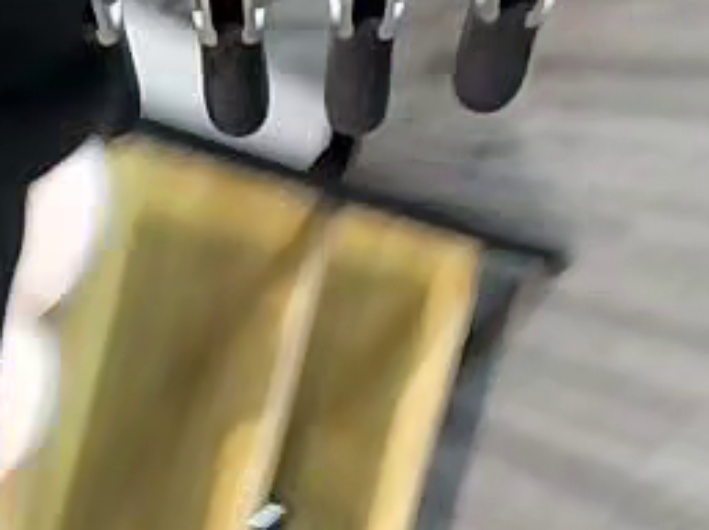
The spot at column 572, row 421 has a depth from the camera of 72.1 centimetres.
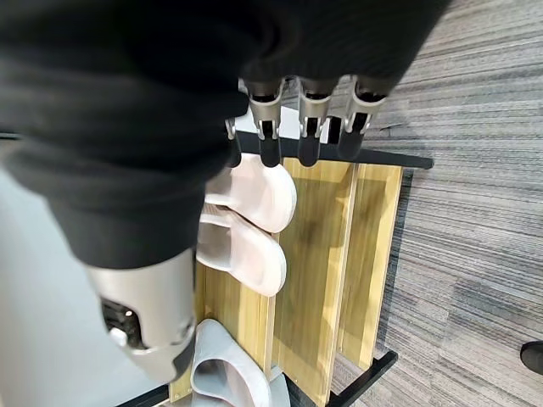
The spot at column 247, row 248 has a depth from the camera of 36.6 centimetres.
